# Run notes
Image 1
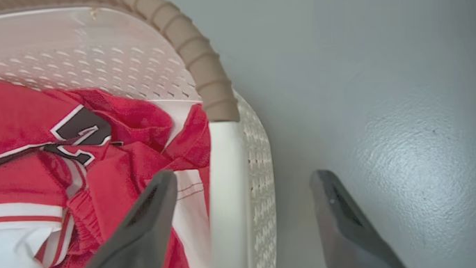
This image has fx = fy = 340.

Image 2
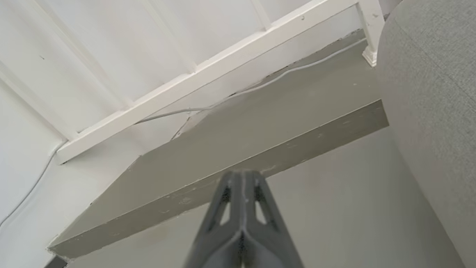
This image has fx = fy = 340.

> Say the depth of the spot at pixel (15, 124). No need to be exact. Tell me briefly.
It's 0.81 meters away.
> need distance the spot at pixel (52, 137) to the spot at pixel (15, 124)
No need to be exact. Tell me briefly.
Best guess: 0.09 meters.
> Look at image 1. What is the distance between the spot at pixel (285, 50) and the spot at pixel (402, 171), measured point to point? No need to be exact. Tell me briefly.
Best guess: 0.11 meters.
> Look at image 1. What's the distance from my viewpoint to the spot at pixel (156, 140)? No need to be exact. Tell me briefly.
It's about 0.23 meters away.
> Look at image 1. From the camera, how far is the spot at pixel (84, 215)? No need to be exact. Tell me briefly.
I'd say 0.20 meters.
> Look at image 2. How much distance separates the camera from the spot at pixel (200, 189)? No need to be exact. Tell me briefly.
The camera is 0.78 meters from the spot at pixel (200, 189).
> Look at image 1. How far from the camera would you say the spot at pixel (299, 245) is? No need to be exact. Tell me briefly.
0.23 meters.
